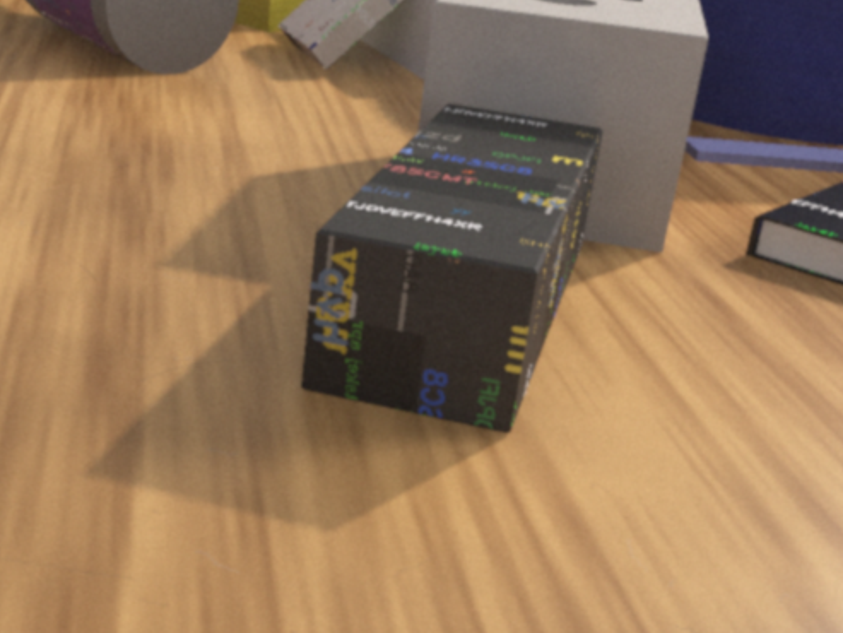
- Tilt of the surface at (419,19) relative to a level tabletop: 90 deg
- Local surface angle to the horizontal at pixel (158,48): 90 deg
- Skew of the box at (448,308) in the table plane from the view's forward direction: 10 deg
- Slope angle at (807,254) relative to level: 90 deg
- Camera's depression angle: 22 deg
